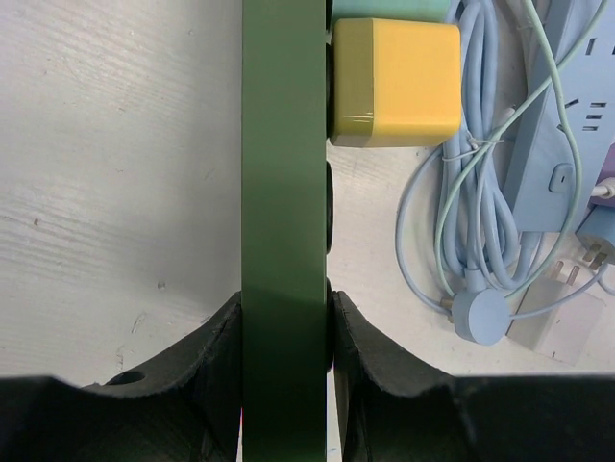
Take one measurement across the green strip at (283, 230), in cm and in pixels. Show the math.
Physical span ~ 2.6 cm
Edges: (242, 231), (325, 230)
Apparent span = sqrt((325 - 242)**2 + (231 - 230)**2) = 83 px
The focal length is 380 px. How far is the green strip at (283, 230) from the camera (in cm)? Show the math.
Depth = focal length * physical span / apparent span = 380 * 2.6 / 83 = 11.9 cm
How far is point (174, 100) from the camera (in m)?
0.175
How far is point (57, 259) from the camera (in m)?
0.171
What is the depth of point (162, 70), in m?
0.170
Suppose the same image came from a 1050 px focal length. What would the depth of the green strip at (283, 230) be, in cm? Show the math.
Depth = focal length * physical span / apparent span = 1050 * 2.6 / 83 = 32.9 cm
